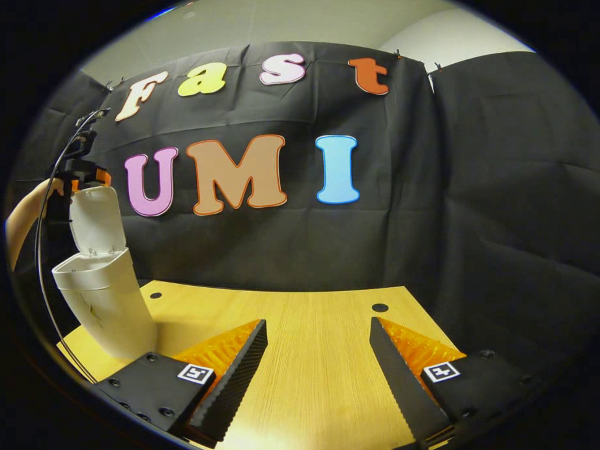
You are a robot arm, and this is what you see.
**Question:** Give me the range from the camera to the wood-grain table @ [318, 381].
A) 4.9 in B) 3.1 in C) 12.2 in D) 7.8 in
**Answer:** C)

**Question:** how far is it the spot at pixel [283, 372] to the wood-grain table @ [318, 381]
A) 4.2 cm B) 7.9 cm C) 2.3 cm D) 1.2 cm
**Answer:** B)

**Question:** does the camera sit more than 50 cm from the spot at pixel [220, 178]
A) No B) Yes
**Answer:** B)

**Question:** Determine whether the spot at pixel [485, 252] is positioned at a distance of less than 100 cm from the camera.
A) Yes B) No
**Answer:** A)

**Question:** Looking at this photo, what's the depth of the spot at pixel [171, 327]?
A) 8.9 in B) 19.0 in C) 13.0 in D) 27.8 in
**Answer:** B)

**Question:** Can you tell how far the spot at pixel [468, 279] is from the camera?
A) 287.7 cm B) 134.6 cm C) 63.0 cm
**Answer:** C)

